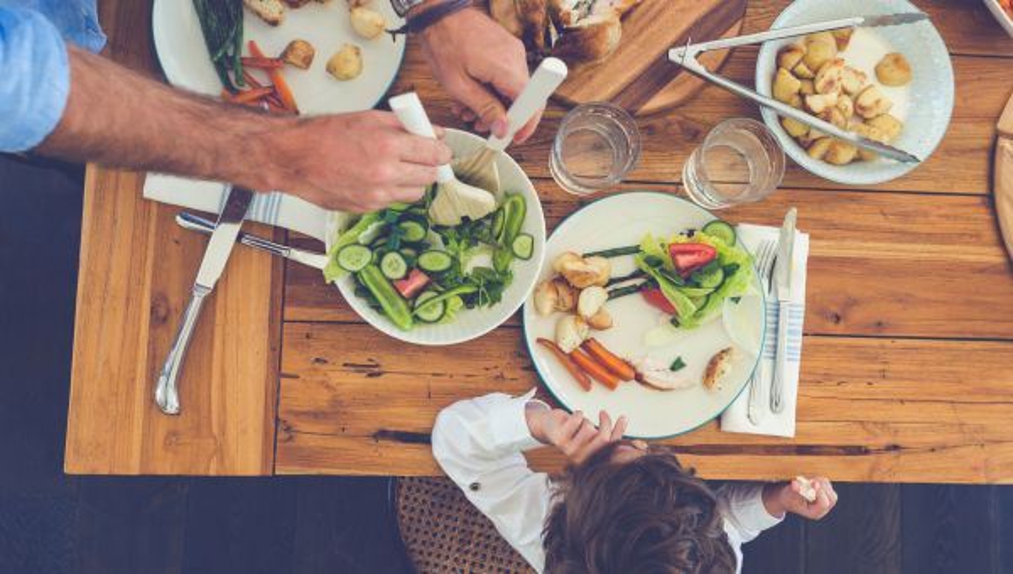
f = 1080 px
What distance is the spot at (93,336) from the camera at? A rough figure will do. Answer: 118 cm.
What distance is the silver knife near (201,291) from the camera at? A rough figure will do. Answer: 116 cm.
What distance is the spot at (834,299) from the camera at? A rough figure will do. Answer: 126 cm.
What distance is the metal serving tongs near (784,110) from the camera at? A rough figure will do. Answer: 117 cm.
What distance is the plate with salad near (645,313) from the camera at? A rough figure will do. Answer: 121 cm.
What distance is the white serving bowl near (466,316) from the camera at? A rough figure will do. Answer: 115 cm.
